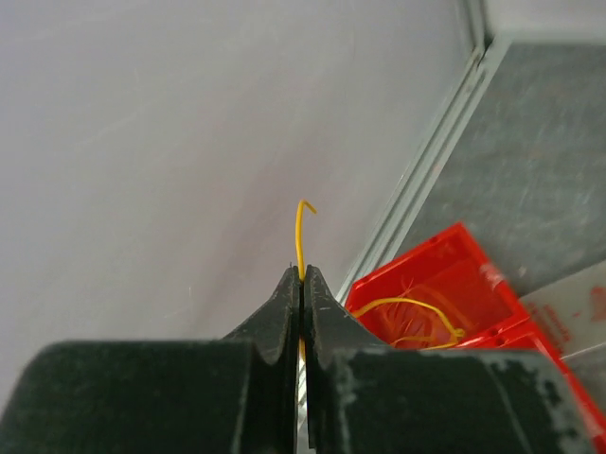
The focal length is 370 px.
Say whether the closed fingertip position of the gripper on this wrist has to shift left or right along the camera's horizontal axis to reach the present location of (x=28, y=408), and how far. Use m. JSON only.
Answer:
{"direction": "left", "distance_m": 0.021}

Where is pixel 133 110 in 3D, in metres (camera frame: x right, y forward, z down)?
(-0.134, 0.282, -0.090)

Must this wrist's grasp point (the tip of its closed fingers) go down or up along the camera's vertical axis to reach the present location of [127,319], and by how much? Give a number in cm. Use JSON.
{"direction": "down", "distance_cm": 6.5}

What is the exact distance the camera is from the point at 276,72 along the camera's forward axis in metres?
0.363

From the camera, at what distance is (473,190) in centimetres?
49.0

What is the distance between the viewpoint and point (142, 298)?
0.344m

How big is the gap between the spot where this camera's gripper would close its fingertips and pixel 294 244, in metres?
0.323

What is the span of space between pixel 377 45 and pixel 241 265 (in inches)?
12.28

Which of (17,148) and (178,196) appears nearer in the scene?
(17,148)

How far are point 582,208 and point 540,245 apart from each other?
0.062 meters

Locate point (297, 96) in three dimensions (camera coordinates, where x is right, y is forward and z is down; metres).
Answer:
(-0.012, 0.392, -0.140)

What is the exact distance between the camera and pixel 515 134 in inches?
19.32

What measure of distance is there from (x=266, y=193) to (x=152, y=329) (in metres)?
0.181

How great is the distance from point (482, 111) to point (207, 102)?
1.317ft

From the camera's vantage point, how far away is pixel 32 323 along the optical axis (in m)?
0.284

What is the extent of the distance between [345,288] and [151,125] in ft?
1.245

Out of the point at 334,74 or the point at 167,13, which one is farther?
the point at 334,74

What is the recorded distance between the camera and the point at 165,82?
292mm

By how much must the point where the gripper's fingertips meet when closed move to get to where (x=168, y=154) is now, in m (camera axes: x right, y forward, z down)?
(-0.117, 0.165, -0.082)

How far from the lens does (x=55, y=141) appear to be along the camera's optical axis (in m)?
0.252

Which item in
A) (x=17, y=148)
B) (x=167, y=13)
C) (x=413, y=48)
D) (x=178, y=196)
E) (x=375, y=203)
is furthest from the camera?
(x=375, y=203)

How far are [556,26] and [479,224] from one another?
12.32 inches

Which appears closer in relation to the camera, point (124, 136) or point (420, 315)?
point (124, 136)

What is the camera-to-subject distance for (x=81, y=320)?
0.310m

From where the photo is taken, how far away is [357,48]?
1.410 ft

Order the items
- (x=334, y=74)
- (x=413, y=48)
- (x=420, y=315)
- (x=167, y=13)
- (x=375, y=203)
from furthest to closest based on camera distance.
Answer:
(x=375, y=203) → (x=413, y=48) → (x=420, y=315) → (x=334, y=74) → (x=167, y=13)

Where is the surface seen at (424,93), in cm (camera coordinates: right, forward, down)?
(17.7, 56.6, -20.7)
